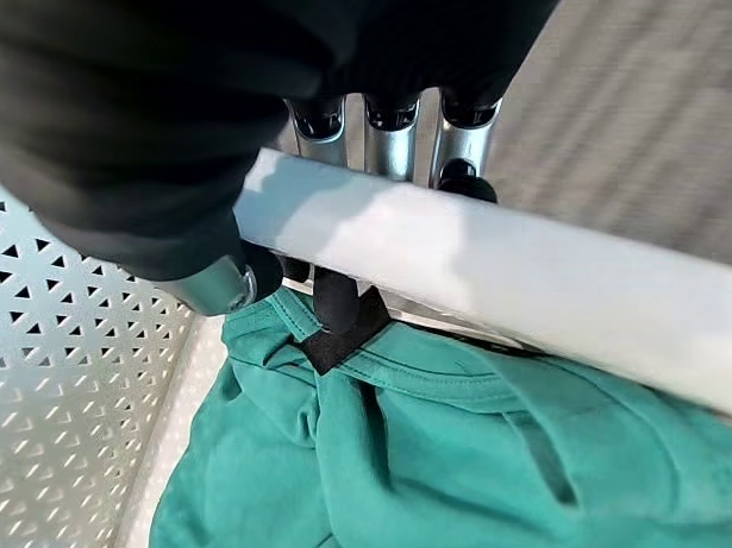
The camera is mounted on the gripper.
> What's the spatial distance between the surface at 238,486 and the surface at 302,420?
0.047 m
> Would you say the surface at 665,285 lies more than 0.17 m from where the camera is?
Nope
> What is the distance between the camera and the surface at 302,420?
0.153 m
